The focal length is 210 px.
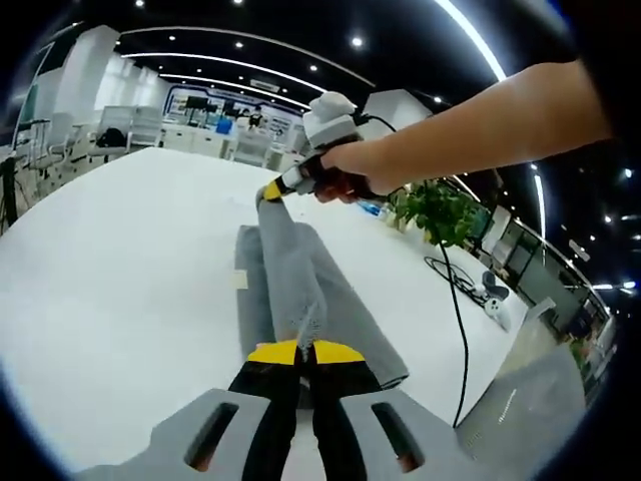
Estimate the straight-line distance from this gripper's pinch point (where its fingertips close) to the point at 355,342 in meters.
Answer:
0.126

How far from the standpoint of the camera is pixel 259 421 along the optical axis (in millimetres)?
46

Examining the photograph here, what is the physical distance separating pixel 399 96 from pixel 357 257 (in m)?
3.651

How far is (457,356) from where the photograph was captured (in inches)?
10.87

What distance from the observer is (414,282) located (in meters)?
0.489

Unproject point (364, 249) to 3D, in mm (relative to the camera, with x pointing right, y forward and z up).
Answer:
(133, 552, -12)

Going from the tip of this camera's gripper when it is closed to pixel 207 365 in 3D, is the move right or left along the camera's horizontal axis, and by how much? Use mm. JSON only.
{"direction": "left", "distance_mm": 92}

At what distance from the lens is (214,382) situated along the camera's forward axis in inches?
5.52

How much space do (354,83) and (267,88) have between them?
2.743m

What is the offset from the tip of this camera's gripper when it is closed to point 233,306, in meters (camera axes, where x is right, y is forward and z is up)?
(-0.090, 0.105, -0.021)

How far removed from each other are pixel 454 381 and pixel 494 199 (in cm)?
206.6

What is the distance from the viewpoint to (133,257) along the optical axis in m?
0.210

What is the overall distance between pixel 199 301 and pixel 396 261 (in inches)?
20.12

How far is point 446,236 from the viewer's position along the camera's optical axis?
68.7cm

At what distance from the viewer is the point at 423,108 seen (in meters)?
2.808

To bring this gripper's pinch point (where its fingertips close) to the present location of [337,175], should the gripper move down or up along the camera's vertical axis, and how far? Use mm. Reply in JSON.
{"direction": "up", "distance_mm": 143}

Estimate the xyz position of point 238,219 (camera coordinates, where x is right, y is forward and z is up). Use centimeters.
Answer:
(-15.7, 42.9, 5.2)

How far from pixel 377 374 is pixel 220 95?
685.2 centimetres

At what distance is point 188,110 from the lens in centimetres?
402.9

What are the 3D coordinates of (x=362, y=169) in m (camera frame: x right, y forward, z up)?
(0.054, 0.222, 0.082)

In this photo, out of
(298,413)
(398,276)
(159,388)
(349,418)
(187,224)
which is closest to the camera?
(349,418)

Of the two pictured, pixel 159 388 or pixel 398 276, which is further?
pixel 398 276

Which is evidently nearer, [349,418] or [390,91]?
[349,418]

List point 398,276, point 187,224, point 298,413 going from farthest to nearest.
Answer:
point 398,276 > point 187,224 > point 298,413

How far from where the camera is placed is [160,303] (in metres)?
0.181

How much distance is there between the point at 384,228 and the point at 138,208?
836 mm

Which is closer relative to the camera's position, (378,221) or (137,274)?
(137,274)
